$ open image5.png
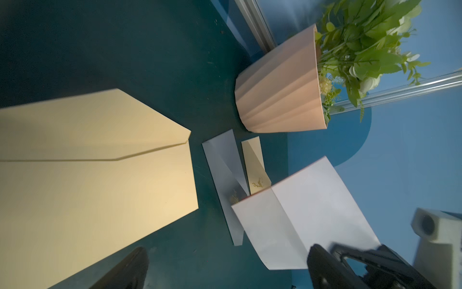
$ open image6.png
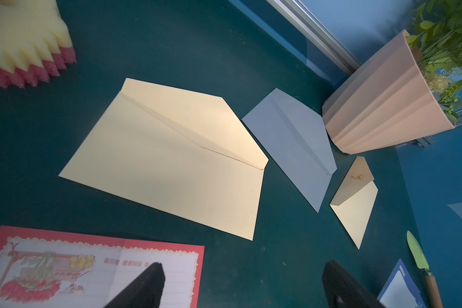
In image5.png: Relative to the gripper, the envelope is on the left.
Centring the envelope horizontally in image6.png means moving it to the left.
